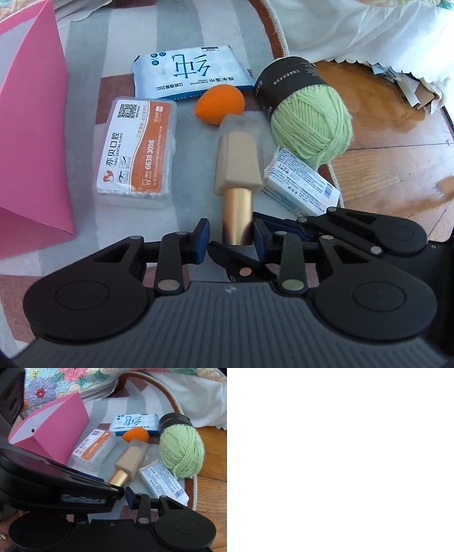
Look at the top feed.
What length does the orange sponge seen at x=219, y=105 have?
Answer:
47 mm
Please tell me whether the orange sponge seen at x=219, y=105 or the striped round rug seen at x=113, y=227 is farther from the camera.
Answer:
the orange sponge
Q: distance between the foundation bottle seen at x=240, y=159 and the striped round rug seen at x=113, y=227?
Answer:
116 mm
What's the z-distance of the foundation bottle seen at x=240, y=159 from the camera?
Answer:
169 mm
